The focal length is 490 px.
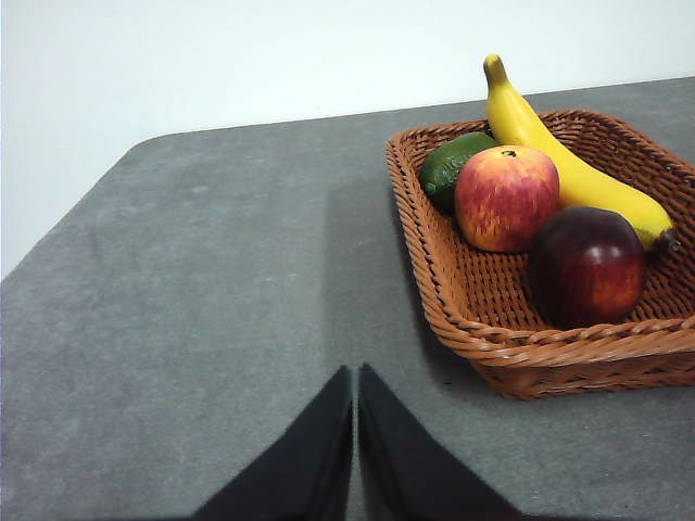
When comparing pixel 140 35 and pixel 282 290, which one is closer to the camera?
pixel 282 290

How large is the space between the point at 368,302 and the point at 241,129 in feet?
1.50

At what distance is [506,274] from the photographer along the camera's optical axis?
0.33 meters

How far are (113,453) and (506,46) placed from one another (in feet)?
2.14

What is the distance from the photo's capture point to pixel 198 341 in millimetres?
321

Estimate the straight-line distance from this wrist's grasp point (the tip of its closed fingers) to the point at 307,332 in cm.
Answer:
19.9

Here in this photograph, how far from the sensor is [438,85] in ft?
2.26

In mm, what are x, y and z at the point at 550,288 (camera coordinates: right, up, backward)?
(104, -14, -264)

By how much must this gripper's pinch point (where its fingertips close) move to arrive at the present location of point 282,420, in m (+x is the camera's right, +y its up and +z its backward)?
(-0.040, -0.055, -0.138)

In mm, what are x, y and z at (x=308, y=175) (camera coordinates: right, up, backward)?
(-51, 94, -540)

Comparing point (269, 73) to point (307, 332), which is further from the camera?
point (269, 73)

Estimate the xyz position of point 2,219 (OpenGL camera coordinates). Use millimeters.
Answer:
(-536, 63, -752)

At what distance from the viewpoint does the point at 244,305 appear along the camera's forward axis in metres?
0.35

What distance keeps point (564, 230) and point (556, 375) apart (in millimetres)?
79

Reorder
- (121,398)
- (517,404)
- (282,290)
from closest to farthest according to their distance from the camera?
(517,404), (121,398), (282,290)

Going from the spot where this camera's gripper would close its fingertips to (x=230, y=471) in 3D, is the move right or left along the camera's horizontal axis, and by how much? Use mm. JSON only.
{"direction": "left", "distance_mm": 61}

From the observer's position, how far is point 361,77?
677 millimetres

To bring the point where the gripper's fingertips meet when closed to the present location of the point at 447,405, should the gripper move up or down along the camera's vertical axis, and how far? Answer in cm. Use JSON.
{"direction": "down", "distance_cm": 4.6}

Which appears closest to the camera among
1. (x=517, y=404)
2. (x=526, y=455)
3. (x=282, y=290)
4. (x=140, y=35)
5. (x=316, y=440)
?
(x=316, y=440)

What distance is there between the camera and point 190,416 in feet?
0.88

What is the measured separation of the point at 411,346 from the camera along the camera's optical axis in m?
0.30

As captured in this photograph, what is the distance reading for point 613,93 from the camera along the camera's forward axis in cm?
66.6

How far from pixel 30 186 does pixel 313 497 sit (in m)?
0.82

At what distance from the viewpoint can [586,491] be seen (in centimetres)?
21.4

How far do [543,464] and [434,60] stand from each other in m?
0.57

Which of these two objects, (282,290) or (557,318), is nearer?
(557,318)

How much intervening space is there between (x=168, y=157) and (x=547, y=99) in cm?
50.9
